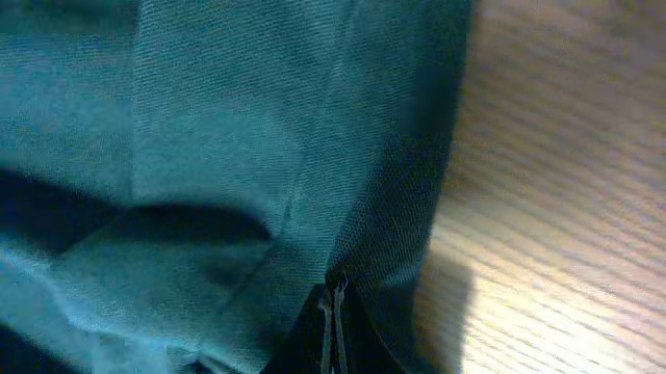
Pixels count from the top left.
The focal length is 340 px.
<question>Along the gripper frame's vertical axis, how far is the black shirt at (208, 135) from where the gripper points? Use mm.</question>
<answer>41 mm up</answer>
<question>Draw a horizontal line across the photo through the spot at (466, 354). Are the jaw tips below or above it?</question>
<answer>Above</answer>
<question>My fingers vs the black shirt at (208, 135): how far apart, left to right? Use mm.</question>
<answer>38 mm left</answer>
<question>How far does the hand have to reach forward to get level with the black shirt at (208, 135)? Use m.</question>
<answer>Approx. 0.031 m</answer>
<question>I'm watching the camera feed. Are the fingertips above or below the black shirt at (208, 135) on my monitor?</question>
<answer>Below</answer>
